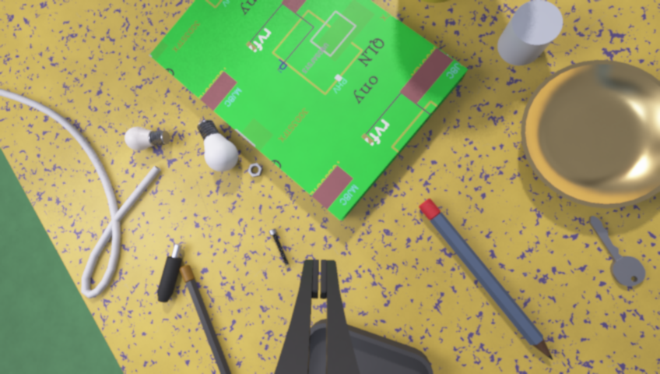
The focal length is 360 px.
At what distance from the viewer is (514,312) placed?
0.243m

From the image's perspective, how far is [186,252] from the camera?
0.955ft

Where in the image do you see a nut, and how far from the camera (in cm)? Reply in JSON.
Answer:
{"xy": [251, 170], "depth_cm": 28.9}

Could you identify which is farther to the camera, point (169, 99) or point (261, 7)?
point (169, 99)

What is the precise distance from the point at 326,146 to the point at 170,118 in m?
0.141

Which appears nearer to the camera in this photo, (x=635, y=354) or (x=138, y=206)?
(x=635, y=354)

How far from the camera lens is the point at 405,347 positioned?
0.253 m

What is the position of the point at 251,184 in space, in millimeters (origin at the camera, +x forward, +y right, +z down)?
(290, -62, -2)

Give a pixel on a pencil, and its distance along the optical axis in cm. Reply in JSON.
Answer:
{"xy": [485, 276], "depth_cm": 24.8}

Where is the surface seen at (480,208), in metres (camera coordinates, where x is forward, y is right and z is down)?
(0.263, 0.109, 0.015)

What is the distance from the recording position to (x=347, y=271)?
0.891 feet

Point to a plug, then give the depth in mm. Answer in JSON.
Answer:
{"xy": [170, 275], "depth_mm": 279}

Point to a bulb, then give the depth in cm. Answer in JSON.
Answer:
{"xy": [217, 147], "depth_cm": 27.1}

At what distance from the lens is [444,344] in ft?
0.841

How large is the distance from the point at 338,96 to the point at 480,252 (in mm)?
153

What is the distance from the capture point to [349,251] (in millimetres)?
273

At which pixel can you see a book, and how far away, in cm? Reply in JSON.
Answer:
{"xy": [312, 85], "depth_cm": 27.3}

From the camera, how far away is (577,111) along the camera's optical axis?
25.7 cm

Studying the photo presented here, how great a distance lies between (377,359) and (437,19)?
26.0 cm

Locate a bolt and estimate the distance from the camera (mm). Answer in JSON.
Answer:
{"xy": [279, 245], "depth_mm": 276}

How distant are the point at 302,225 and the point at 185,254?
98 millimetres

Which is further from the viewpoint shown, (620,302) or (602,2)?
(602,2)

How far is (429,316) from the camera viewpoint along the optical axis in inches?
10.23
